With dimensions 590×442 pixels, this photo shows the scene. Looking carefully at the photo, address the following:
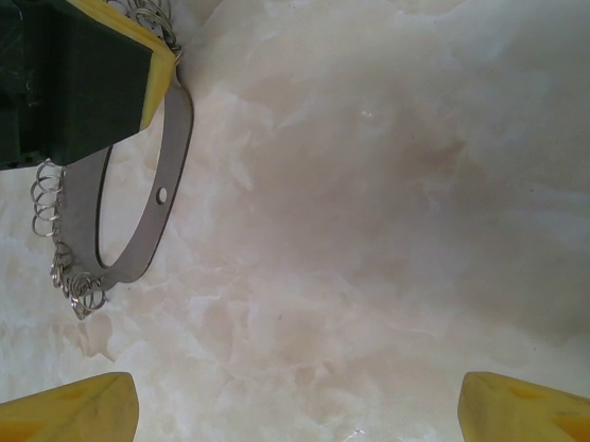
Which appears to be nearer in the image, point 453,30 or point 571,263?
point 571,263

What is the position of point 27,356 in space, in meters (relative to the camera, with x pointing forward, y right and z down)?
(0.302, -0.198, 0.100)

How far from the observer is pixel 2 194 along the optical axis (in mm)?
355

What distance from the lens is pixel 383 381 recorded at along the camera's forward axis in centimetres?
13.5

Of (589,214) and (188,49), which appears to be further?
(188,49)

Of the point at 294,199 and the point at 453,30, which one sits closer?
the point at 453,30

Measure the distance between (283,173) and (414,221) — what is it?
0.190 ft

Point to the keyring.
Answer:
(157, 206)

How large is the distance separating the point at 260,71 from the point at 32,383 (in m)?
0.274

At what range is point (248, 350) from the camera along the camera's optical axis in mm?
171

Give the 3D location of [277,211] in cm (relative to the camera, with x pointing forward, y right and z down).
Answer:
(16.8, -0.7, -0.4)

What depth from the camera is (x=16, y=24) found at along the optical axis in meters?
0.117

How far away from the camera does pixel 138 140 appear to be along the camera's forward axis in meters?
0.233

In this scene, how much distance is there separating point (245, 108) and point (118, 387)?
5.14 inches

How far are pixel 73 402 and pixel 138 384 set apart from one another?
6.14 inches

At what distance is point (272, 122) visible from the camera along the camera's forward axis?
174 millimetres

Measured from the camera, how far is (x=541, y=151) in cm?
11.3

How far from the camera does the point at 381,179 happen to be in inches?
5.58
